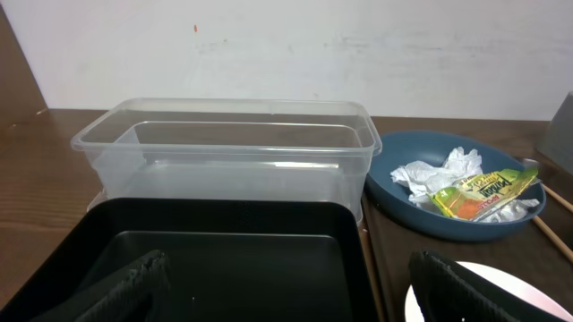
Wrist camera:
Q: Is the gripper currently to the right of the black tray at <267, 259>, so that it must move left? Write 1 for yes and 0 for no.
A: 1
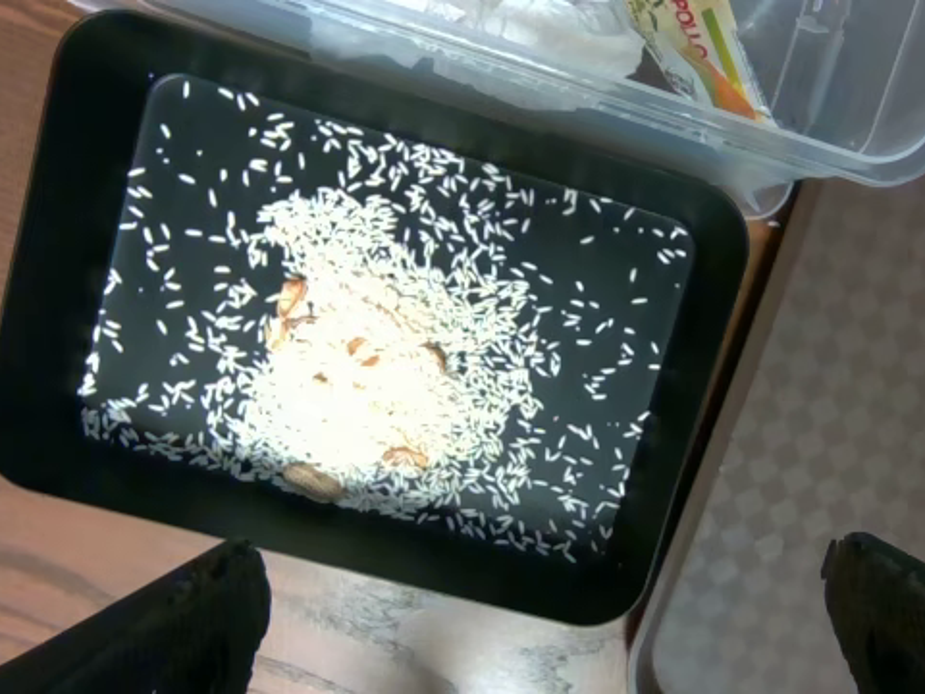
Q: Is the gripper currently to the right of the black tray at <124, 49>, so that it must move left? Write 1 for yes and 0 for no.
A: 1
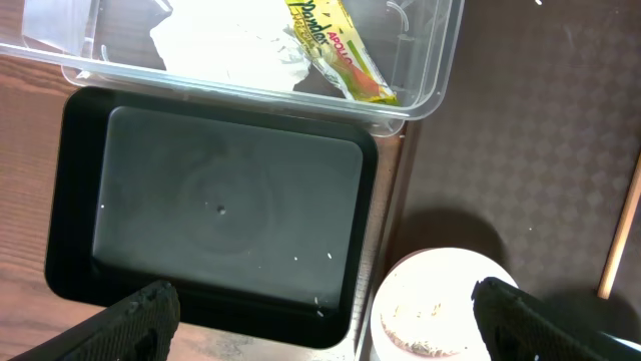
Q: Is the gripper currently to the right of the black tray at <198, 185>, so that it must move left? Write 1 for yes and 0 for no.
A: 1
